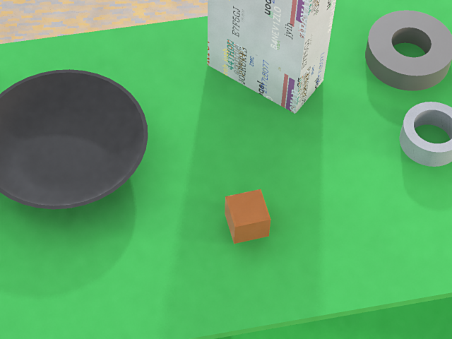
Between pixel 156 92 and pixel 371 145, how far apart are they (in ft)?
0.57

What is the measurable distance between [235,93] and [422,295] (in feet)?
0.72

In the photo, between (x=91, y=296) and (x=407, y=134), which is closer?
(x=91, y=296)

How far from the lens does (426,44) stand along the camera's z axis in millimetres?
807

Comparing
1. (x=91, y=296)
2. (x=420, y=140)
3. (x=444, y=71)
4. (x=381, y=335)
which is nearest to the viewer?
(x=91, y=296)

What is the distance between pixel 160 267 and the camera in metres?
0.70

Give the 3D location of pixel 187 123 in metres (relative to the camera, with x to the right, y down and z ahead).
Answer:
(-0.030, -0.035, 0.768)

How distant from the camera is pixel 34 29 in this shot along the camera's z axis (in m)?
2.44

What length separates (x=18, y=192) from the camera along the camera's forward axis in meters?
0.71

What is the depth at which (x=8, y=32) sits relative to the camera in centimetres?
242.7

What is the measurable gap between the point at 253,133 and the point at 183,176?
0.219 ft

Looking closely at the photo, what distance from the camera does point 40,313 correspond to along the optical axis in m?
0.68

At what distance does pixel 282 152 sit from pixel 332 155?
0.04 metres

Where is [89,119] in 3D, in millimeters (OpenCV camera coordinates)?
(-105, -39, 763)

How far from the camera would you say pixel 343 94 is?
787mm

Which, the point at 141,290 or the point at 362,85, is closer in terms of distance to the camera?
the point at 141,290

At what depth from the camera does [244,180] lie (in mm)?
740
